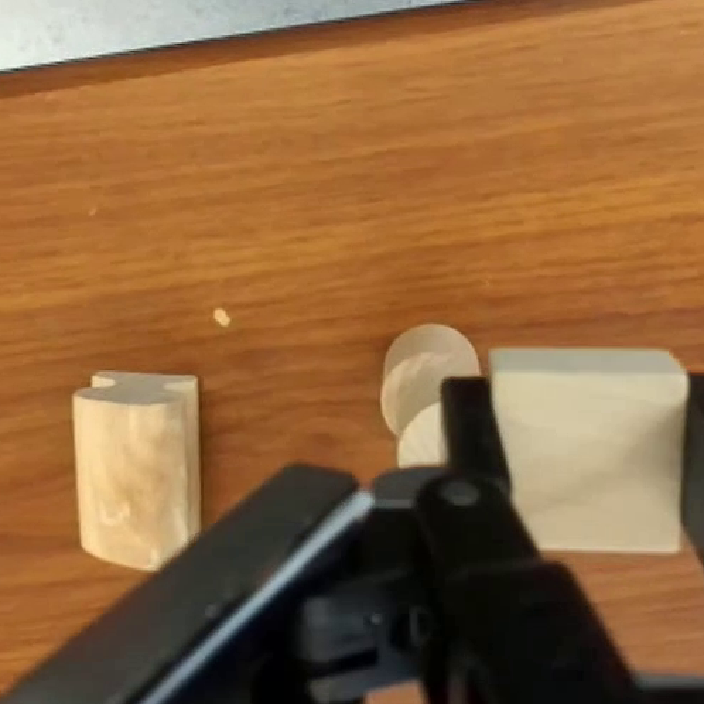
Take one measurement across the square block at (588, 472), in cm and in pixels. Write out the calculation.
Real size ≈ 3.4 cm
Opposite edges: (588, 349), (588, 550)
Size in pixels = 550 − 349 = 201 px
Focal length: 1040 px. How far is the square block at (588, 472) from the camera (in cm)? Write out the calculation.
Depth = focal length × real size ÷ size in pixels = 1040 × 3.4 ÷ 201 = 17.6 cm
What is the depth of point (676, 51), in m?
0.292
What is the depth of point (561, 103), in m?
0.295
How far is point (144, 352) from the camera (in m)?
0.314
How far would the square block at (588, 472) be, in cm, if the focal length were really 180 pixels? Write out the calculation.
Depth = focal length × real size ÷ size in pixels = 180 × 3.4 ÷ 201 = 3.0 cm
